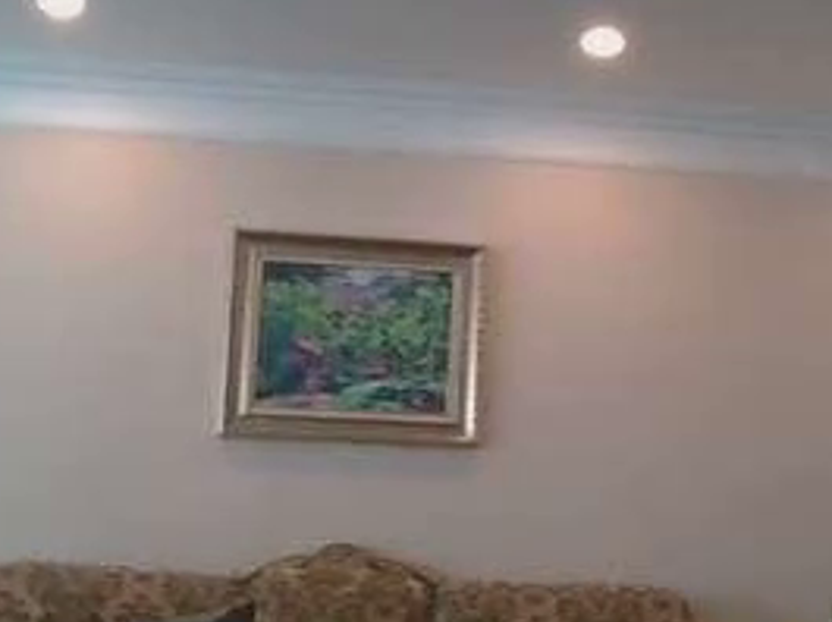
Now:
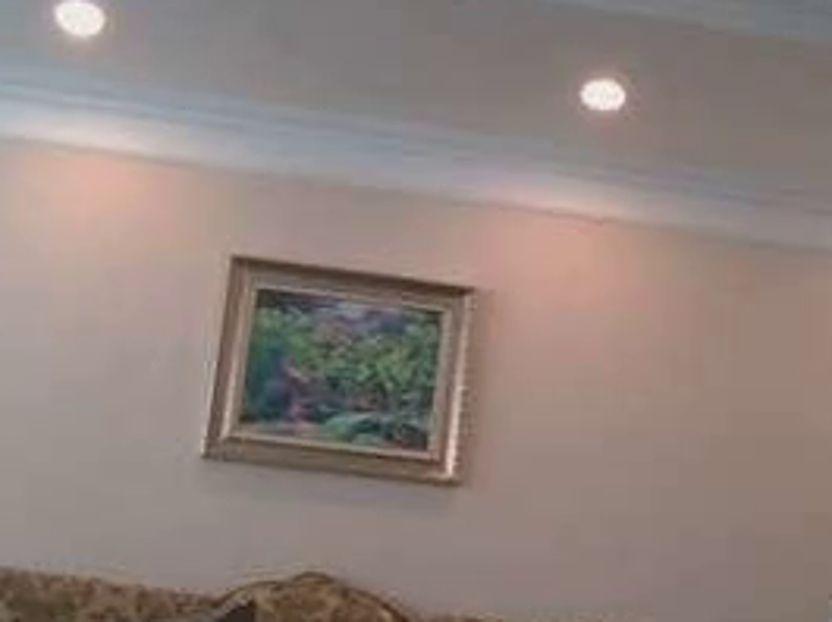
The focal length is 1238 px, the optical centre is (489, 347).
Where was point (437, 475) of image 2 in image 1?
[457, 438]
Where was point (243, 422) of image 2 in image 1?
[258, 398]
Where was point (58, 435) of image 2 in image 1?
[75, 423]
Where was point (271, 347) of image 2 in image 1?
[282, 320]
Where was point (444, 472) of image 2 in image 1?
[463, 435]
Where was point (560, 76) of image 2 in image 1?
[557, 27]
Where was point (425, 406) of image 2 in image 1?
[440, 369]
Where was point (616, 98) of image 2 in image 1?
[616, 45]
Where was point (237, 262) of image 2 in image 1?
[241, 236]
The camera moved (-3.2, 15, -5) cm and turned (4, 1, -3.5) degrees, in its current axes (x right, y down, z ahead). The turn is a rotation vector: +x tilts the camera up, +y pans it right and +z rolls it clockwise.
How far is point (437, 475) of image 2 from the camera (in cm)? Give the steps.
Same point in image 1: (457, 438)
Lens distortion: small
Without the rotation = (457, 438) rotated by (-4, -1, 3.5) degrees = (427, 523)
Disparity in y = 523 - 475 = 48 px
Pixels from centre = 523 - 347 = 176 px
Depth = (focal length * move down - pixels from centre * move ahead) / disparity = (1238 * 15 - 176 * (-5)) / 48 = (18570 - (-880)) / 48 = 19450 / 48 = 405.2 cm
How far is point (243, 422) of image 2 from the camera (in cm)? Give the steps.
Same point in image 1: (258, 398)
Lens distortion: small
Without the rotation = (258, 398) rotated by (-4, -1, 3.5) degrees = (229, 470)
Disparity in y = 470 - 422 = 48 px
Pixels from centre = 470 - 347 = 123 px
Depth = (focal length * move down - pixels from centre * move ahead) / disparity = (1238 * 15 - 123 * (-5)) / 48 = (18570 - (-615)) / 48 = 19185 / 48 = 399.7 cm
